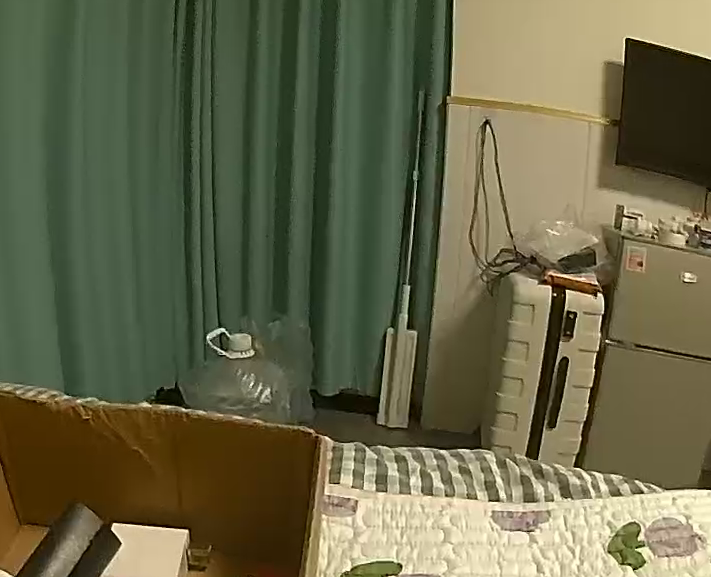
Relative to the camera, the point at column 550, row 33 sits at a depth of 190 cm.
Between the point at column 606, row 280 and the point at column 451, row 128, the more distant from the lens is the point at column 451, row 128.
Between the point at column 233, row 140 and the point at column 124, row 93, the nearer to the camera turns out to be the point at column 124, row 93.
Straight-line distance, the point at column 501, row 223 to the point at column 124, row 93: 127 cm.
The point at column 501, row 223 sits 203 cm from the camera.
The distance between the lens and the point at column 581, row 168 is 194 cm.
